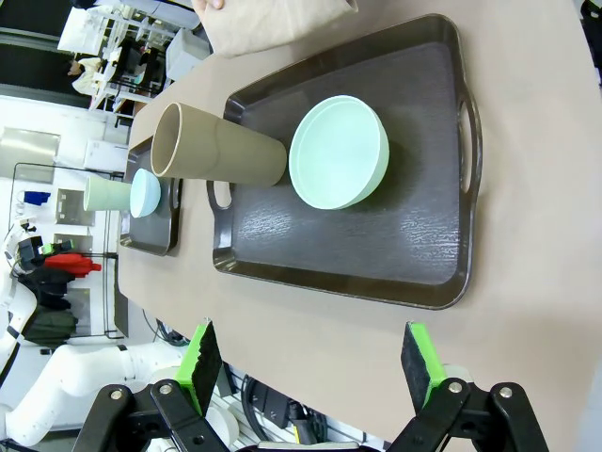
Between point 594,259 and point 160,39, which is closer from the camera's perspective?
point 594,259

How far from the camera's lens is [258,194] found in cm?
49.2

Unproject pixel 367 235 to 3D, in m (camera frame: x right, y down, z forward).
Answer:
(0.070, 0.003, 0.358)

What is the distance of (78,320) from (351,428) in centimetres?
447.8

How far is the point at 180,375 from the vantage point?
99mm

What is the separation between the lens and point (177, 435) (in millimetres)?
74

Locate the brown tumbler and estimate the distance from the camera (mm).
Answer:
[217,145], 369 mm

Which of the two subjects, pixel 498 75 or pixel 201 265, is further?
pixel 201 265

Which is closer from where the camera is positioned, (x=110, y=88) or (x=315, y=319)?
(x=315, y=319)

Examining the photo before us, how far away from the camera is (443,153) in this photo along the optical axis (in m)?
0.30

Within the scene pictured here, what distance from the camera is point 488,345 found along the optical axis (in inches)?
10.30

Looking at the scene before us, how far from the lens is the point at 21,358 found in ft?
9.86

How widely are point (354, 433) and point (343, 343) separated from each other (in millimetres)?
271

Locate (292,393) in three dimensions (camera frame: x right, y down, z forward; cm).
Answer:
(-1.3, 21.7, 42.9)

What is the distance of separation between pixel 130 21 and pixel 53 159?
1.74m

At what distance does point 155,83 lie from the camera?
288.1 centimetres

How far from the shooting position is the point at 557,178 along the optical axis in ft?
0.74

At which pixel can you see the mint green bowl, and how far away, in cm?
(339, 152), 37.2 cm

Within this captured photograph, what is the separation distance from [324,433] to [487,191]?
51.4 centimetres
